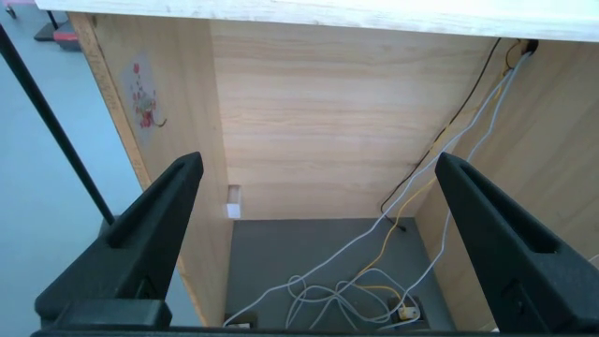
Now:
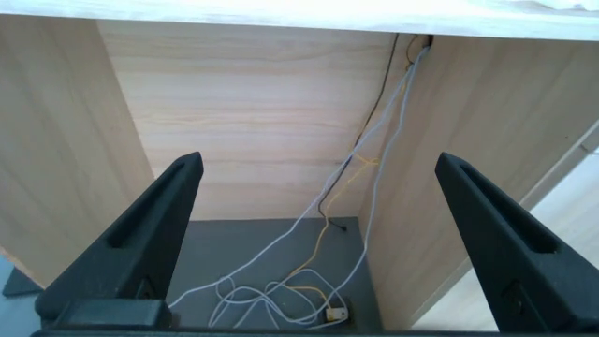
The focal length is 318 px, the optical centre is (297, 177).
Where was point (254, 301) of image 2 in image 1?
[327, 300]
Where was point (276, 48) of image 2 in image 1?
[378, 51]
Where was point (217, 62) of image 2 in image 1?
[318, 64]
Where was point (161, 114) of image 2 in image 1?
[250, 115]
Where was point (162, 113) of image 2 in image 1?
[251, 114]
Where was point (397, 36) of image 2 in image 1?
[498, 40]
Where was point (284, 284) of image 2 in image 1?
[354, 283]
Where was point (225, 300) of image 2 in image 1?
[299, 299]
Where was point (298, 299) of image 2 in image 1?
[369, 298]
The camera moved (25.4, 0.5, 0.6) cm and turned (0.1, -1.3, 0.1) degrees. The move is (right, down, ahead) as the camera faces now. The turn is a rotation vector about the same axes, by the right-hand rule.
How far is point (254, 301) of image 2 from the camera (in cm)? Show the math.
Match in image 1: (327, 300)
Lens distortion: small
Corrected for the turn = (327, 300) rotated by (-0.1, 1.3, -0.1) degrees = (335, 301)
Disparity in x = 335 - 254 = 81 px
Pixels from centre = 335 - 297 = 38 px
Depth = (focal length × move right - pixels from centre × move ahead) / disparity = (318 × 25.4 - 38 × 0.6) / 81 = (8077.2 - 22.8) / 81 = 8054.4 / 81 = 99.4 cm
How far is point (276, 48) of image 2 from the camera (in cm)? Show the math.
Match in image 1: (378, 51)
Lens distortion: small
Corrected for the turn = (378, 51) rotated by (-0.1, 1.3, -0.1) degrees = (385, 51)
Disparity in x = 385 - 276 = 109 px
Pixels from centre = 385 - 297 = 88 px
Depth = (focal length × move right - pixels from centre × move ahead) / disparity = (318 × 25.4 - 88 × 0.6) / 109 = (8077.2 - 52.8) / 109 = 8024.4 / 109 = 73.6 cm
